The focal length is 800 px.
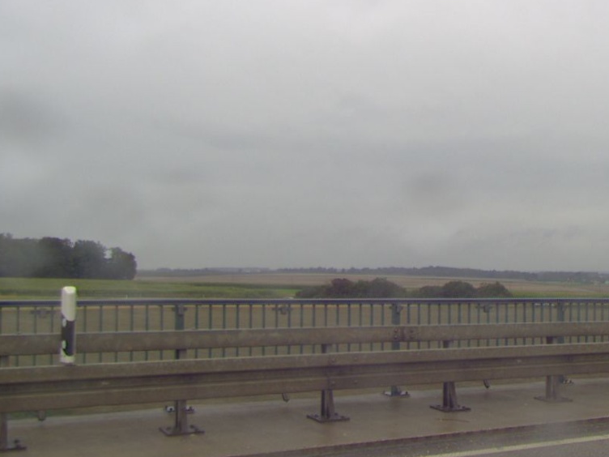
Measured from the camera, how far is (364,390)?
8078mm

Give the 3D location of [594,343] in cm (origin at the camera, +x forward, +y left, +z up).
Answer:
(821, -312, -118)

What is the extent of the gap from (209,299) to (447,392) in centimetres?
249

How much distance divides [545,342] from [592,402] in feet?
2.42

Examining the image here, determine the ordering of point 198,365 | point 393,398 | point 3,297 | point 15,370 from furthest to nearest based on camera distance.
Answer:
point 393,398 > point 3,297 > point 198,365 > point 15,370

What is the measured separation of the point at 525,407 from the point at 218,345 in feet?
9.83

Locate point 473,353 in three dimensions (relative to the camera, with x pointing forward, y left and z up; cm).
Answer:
(765, -166, -118)

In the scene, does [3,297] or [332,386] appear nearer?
[3,297]

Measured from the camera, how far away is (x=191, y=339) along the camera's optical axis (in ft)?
22.5

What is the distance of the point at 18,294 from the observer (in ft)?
23.3

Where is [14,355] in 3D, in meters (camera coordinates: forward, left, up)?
(7.03, 2.40, -1.03)

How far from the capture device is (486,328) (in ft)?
26.1

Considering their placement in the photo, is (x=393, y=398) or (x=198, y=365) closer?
(x=198, y=365)

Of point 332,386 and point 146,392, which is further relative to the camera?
point 332,386

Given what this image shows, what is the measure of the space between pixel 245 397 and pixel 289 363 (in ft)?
3.97

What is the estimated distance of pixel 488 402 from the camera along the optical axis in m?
7.60

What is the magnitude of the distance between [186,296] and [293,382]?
1.43 meters

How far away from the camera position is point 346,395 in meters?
7.72

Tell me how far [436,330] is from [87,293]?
10.6 feet

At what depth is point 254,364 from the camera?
6781 mm

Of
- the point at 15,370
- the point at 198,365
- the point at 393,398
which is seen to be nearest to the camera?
the point at 15,370

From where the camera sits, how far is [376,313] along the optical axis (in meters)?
8.37

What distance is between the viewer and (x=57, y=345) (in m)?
6.31
